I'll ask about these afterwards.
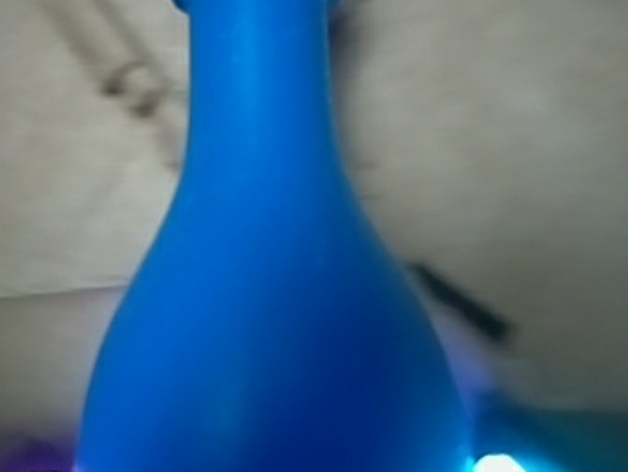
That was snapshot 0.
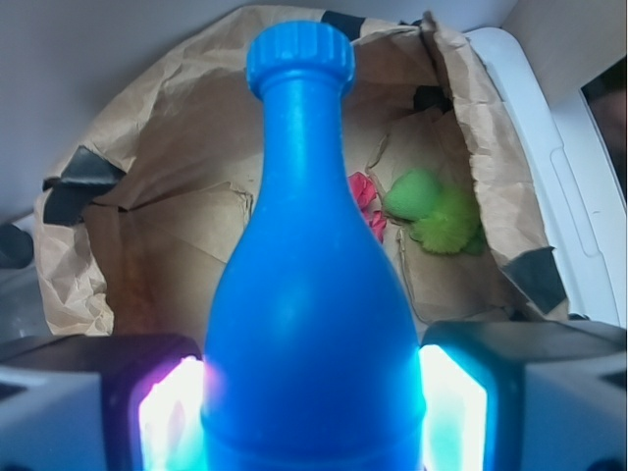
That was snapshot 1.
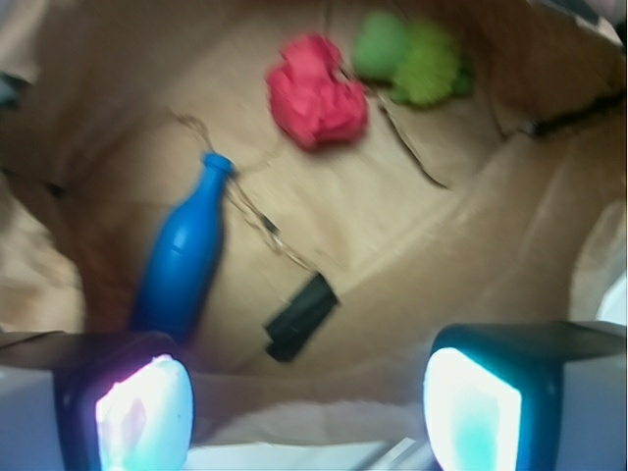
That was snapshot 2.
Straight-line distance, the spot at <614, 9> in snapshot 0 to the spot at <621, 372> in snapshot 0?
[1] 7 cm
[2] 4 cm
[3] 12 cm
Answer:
2
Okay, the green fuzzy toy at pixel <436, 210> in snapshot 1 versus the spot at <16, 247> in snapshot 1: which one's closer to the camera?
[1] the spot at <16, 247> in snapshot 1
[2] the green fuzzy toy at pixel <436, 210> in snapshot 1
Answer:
2
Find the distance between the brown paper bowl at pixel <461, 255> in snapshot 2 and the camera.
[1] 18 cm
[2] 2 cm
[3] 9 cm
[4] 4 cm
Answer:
1
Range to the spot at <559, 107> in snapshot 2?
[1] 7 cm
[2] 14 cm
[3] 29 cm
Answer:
2
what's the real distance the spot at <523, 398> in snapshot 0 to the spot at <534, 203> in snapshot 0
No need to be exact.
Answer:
2 cm.
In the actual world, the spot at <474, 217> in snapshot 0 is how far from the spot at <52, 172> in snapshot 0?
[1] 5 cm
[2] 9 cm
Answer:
1
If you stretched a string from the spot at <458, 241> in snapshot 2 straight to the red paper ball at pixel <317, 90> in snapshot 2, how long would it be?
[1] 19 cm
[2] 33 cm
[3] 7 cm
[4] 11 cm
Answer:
4
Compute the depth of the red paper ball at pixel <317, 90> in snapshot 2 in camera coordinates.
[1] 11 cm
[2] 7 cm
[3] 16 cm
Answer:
3
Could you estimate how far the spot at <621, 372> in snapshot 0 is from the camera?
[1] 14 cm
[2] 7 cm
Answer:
2
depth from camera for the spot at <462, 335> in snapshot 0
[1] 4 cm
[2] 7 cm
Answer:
2
